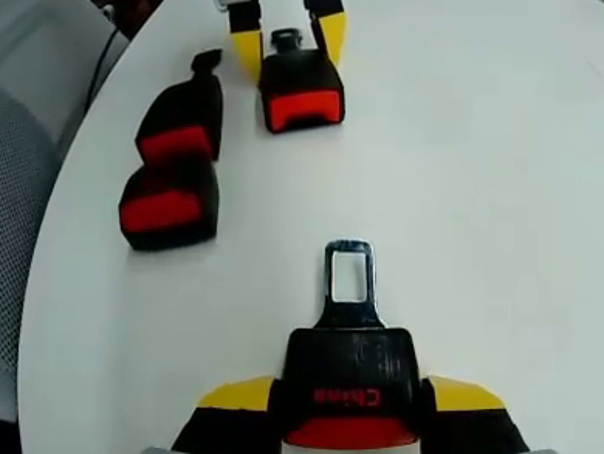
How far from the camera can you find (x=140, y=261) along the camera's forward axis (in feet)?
0.563

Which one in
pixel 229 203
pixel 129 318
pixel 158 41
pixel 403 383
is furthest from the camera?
pixel 158 41

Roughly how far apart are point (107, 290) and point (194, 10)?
0.432 metres

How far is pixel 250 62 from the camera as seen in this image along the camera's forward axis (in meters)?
0.216

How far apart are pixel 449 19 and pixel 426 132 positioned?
0.238 m

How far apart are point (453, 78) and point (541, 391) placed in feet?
0.823

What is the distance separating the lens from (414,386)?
0.105 m

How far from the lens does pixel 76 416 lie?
12.4 centimetres

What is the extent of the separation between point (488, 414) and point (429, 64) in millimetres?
285

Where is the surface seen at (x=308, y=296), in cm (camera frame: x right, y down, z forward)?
(0.3, 3.3, 15.2)

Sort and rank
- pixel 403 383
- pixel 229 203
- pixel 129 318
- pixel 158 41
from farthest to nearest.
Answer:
pixel 158 41 → pixel 229 203 → pixel 129 318 → pixel 403 383

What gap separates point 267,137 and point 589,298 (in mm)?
227

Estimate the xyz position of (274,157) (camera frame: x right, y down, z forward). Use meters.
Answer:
(-0.017, -0.044, 0.203)

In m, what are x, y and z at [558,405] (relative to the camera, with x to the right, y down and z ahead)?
(0.122, 0.086, 0.105)

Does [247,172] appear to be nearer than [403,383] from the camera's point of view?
No

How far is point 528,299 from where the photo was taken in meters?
0.138

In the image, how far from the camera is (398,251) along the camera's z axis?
16.0 centimetres

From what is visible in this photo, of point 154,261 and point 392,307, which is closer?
point 392,307

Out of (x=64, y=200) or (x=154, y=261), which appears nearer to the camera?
(x=154, y=261)

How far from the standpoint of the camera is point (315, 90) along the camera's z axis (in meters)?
0.185

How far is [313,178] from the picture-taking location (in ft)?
0.626

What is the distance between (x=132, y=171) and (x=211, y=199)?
95 mm

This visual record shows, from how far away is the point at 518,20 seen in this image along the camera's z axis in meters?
0.327
